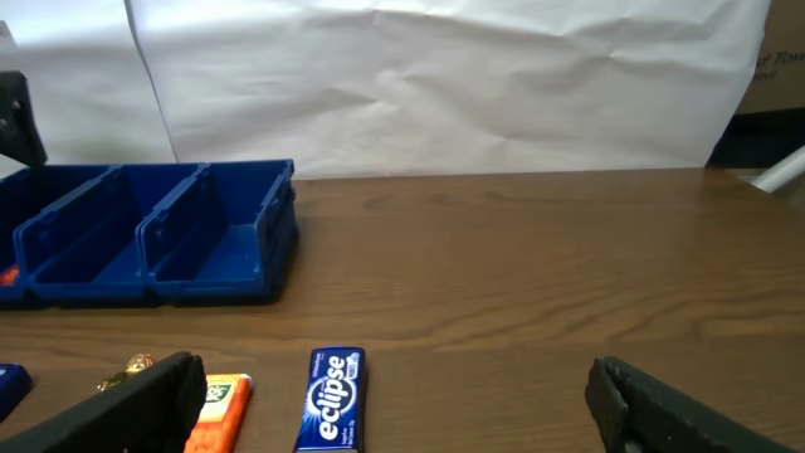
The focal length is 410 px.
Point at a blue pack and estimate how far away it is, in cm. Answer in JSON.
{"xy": [331, 432], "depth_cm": 24.4}
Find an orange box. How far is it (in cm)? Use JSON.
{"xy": [214, 436], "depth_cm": 25.0}
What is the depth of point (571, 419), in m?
0.272
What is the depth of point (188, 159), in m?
0.594
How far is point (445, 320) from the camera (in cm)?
35.7
